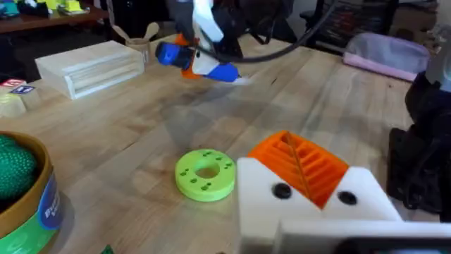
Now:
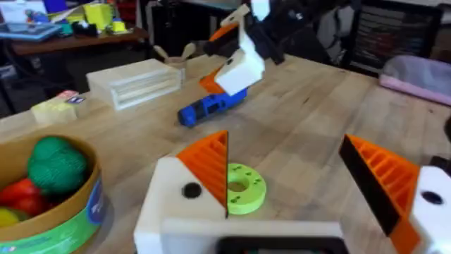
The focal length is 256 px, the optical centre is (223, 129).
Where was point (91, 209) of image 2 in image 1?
[45, 213]
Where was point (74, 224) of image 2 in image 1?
[23, 234]
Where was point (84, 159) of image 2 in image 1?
[32, 157]
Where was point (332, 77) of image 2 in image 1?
[299, 56]
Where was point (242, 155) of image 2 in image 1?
[211, 140]
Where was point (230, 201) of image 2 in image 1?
[201, 189]
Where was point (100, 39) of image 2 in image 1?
[51, 21]
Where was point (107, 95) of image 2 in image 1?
[61, 83]
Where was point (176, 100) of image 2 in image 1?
[139, 85]
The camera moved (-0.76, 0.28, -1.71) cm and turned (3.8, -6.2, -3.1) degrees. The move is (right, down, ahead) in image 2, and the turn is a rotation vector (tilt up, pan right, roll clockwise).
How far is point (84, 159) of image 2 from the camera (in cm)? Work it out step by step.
In image 1: (32, 157)
Lens distortion: small
Corrected for the turn = (32, 157) rotated by (-3.8, 6.2, 3.1) degrees = (69, 163)
Disparity in x = 69 - 84 = -15 px
Pixels from centre = 69 - 223 = -154 px
Depth = (focal length × move right - pixels from centre × move ahead) / disparity = (256 × (-0.76) - (-154) × (-1.71)) / (-15) = (-194.56 - 263.34) / (-15) = -457.9 / (-15) = 30.5 cm
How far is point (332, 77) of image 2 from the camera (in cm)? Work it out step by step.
In image 1: (299, 56)
Lens distortion: small
Corrected for the turn = (299, 56) rotated by (-3.8, 6.2, 3.1) degrees = (332, 77)
Disparity in x = 332 - 332 = 0 px, too small to triangulate
Depth ≈ 84.6 cm
